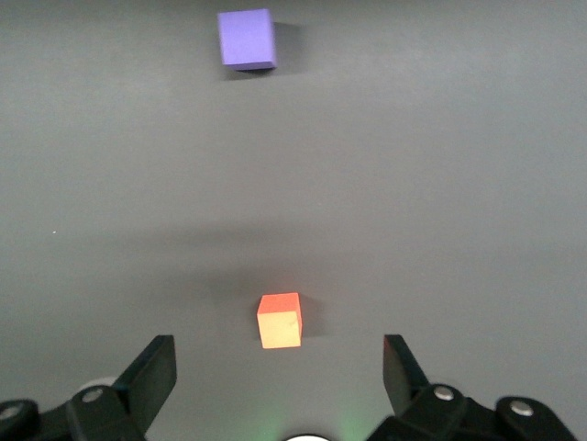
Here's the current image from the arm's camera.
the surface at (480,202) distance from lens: 537 millimeters
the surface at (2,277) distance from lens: 619 millimeters
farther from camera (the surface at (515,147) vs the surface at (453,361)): The surface at (453,361)
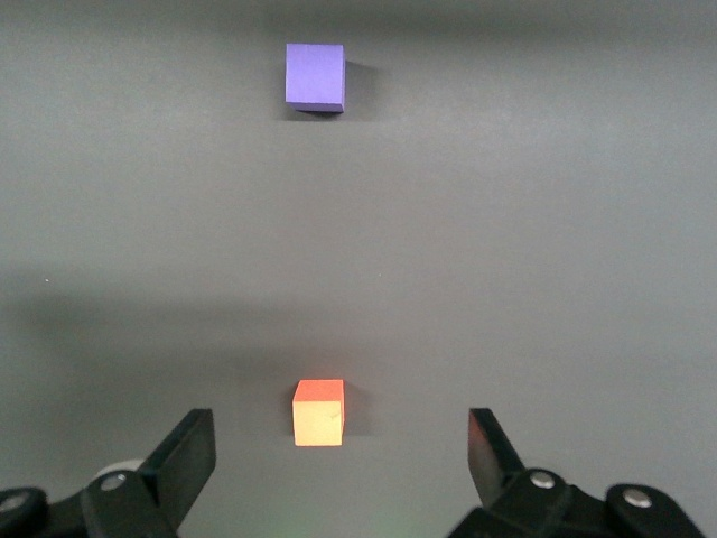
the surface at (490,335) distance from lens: 582 millimeters
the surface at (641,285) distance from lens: 565 millimeters
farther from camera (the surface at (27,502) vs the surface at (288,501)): The surface at (288,501)
